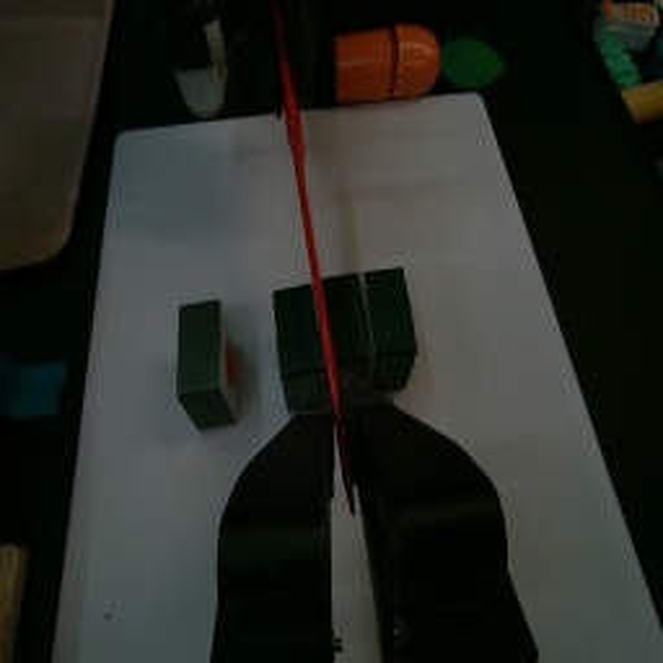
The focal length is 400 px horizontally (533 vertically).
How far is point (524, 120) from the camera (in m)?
0.289
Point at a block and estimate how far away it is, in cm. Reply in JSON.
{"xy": [205, 348], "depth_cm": 18.3}
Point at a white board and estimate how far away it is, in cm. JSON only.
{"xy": [198, 213], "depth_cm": 25.6}
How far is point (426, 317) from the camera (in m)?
0.230
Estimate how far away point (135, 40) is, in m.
0.322
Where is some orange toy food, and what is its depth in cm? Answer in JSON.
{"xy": [402, 60], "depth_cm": 27.7}
